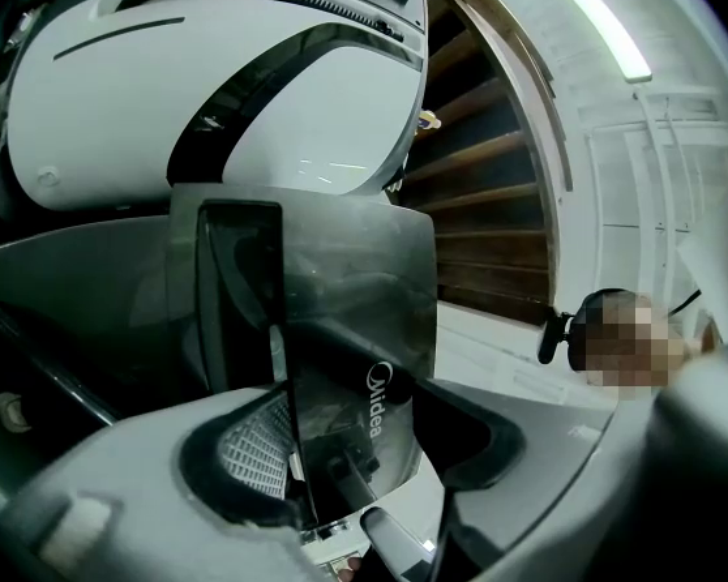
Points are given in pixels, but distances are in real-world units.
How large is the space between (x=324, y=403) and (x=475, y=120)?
141.5 centimetres

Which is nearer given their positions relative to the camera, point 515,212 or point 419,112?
point 419,112

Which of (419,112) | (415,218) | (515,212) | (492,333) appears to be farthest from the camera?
(492,333)

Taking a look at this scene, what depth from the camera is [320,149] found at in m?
0.30

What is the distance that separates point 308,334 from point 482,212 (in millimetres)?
1512

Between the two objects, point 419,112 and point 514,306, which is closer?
point 419,112

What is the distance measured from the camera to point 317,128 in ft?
0.87

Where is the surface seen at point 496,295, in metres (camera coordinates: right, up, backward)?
(1.164, -0.046, -1.571)

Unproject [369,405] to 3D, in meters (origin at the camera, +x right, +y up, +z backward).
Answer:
(0.004, -0.061, -0.097)

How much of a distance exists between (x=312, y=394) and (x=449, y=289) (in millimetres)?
2175

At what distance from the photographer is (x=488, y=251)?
53.12 inches

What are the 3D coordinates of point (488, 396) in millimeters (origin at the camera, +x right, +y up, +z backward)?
(50, -42, -67)

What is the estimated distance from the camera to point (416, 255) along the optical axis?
0.345 ft

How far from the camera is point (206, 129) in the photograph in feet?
0.60

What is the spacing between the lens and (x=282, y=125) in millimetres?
236

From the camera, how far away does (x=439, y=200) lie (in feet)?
4.38

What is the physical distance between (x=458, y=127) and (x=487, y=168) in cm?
30.9

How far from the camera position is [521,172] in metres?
0.81

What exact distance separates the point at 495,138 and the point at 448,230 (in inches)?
30.44

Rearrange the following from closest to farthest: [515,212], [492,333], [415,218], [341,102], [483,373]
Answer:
1. [415,218]
2. [341,102]
3. [515,212]
4. [492,333]
5. [483,373]

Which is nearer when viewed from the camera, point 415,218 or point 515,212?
point 415,218

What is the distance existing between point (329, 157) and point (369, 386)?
1.258 feet

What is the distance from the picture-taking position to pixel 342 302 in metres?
0.09
